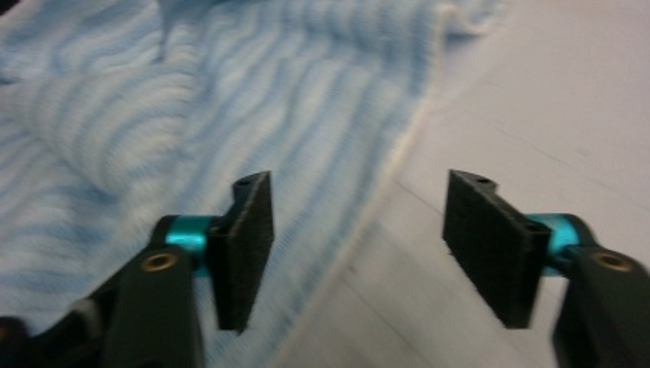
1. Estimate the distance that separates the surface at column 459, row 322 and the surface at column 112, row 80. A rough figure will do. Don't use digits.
twenty-two centimetres
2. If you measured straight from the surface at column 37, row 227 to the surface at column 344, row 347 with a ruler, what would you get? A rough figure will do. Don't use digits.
fourteen centimetres
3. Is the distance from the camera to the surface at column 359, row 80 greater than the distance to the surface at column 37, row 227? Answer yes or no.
yes
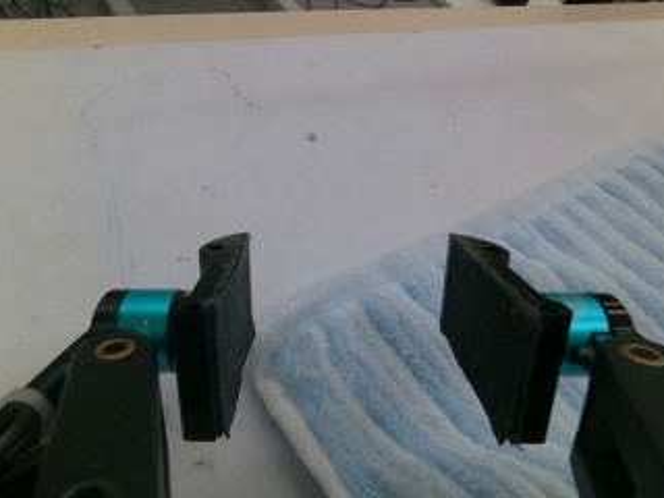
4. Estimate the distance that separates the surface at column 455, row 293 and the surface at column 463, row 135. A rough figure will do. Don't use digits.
fifteen centimetres
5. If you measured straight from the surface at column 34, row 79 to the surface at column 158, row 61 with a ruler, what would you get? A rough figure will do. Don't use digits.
six centimetres
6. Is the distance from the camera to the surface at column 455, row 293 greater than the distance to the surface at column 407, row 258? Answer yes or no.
no
